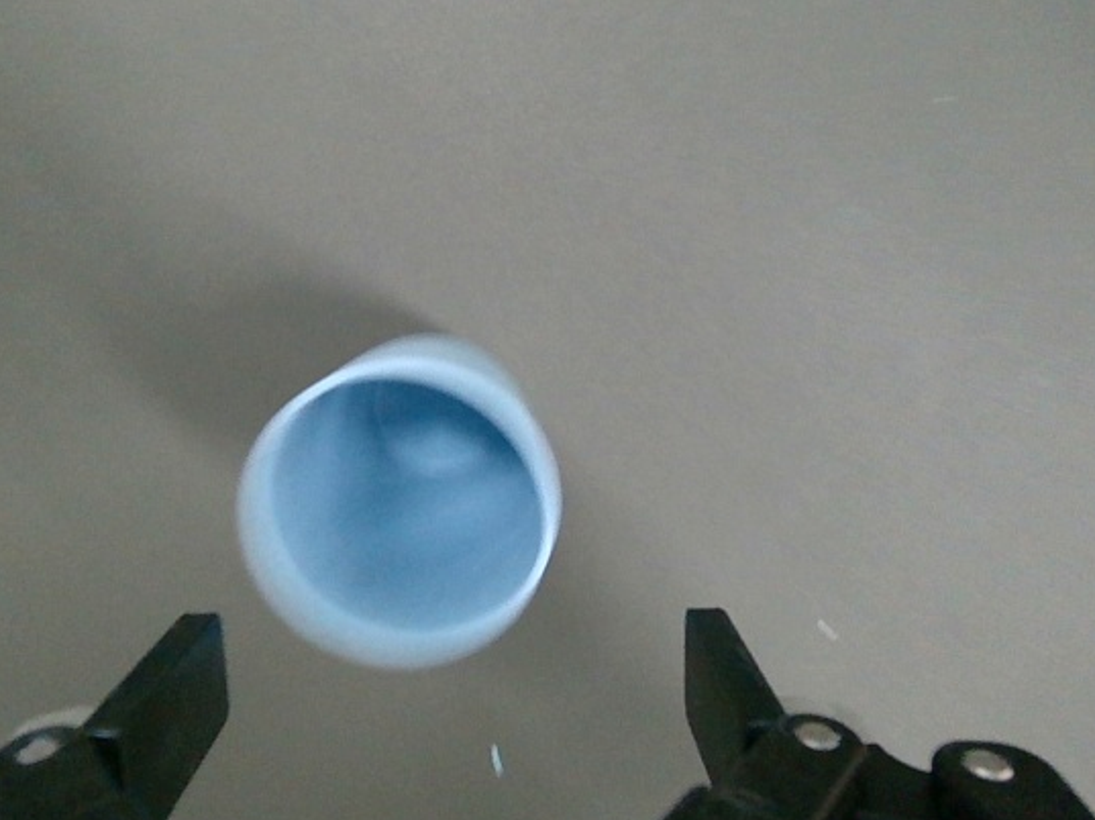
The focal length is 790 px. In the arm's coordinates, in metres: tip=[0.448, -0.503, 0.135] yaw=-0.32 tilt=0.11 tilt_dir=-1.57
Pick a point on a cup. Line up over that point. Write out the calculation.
Cup: pixel (400, 492)
Going straight down, the gripper lands at: (467, 463)
Gap right in the picture ≈ -0.023 m
Gap up in the picture ≈ -0.006 m
Picture right, in the arm's axes = (cos(yaw), sin(yaw)) = (cos(-0.32), sin(-0.32)) = (0.949, -0.315)
Picture up, in the arm's axes = (-sin(yaw), cos(yaw)) = (0.315, 0.949)
Move = gap right · picture right + gap up · picture up = -0.023 · (0.949, -0.315) + (-0.006) · (0.315, 0.949) = (-0.024, 0.002) m
New position = tip + move = (0.448, -0.503) + (-0.024, 0.002) = (0.424, -0.501) m
Distance to move = √((-0.024)² + 0.002²) = 0.024 m
Lined up to begin with (within 0.02 m)? 0.024 ≥ 0.02, so no
